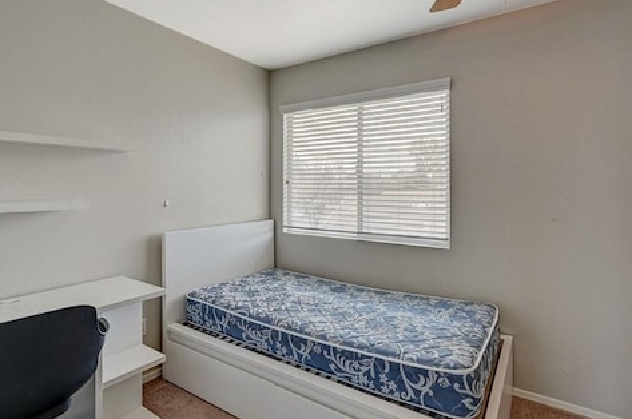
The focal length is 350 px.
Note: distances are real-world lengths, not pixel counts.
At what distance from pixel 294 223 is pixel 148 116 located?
5.10 ft

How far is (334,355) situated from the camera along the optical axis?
183 cm

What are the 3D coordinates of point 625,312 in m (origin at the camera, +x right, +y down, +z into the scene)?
(1.75, 0.57, 2.03)

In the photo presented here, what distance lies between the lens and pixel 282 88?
3289mm

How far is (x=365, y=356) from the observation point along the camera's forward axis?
5.69ft

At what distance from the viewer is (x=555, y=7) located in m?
2.07

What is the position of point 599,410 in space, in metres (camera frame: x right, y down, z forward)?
(1.66, 1.16, 2.14)

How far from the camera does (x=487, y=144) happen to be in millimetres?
2347

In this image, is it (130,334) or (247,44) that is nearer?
(130,334)

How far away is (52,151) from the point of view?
1924 mm

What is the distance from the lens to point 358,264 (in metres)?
2.93

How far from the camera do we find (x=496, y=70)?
2.27 metres

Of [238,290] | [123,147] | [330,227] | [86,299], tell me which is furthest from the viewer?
[330,227]

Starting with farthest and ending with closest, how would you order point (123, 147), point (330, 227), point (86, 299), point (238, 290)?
point (330, 227)
point (238, 290)
point (123, 147)
point (86, 299)

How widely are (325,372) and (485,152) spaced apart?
1730mm

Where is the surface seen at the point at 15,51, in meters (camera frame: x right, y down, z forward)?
(-1.58, -0.84, 1.75)

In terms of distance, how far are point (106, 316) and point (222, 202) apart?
124 centimetres

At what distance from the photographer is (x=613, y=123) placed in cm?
197

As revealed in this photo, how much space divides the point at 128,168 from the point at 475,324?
2340mm

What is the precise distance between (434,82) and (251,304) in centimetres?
201

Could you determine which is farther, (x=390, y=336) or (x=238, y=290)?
(x=238, y=290)

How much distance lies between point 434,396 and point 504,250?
1.21 meters
